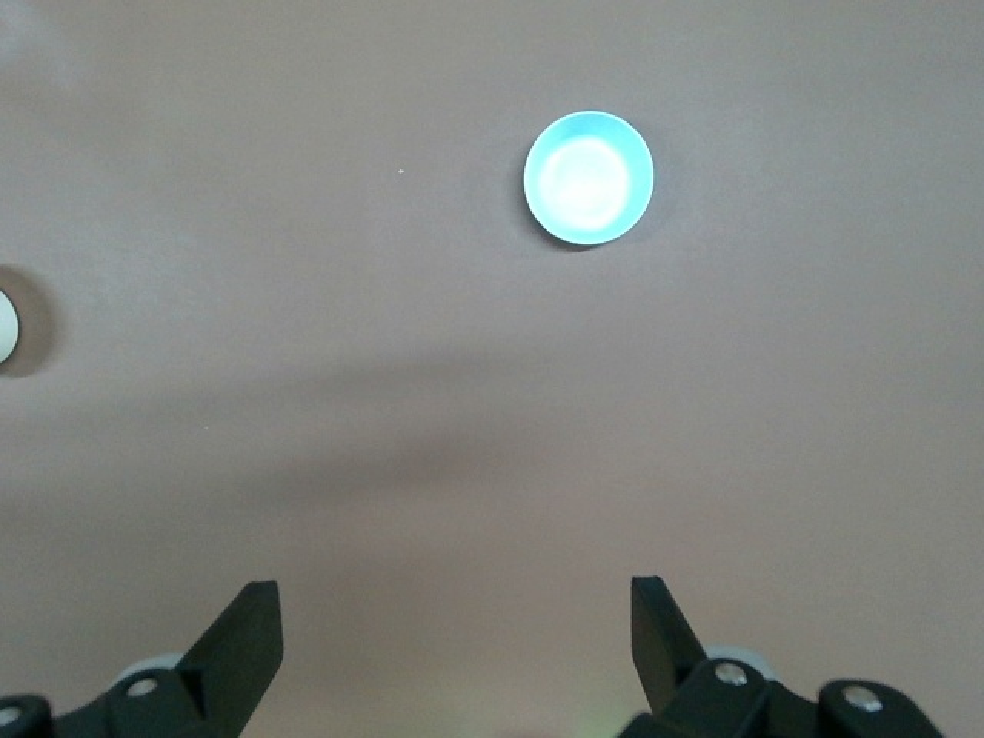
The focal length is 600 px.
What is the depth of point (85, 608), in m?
0.699
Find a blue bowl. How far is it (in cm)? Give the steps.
Location: (589, 176)
Edge pixels: (559, 236), (618, 118)
Apparent size = √((618 - 559)² + (236 - 118)²) = 132 px
Actual size ≈ 12.2 cm
Distance = focal length × actual size / apparent size = 600 × 12.2 / 132 = 55.5 cm
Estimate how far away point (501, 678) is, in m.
0.695
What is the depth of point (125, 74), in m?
0.587
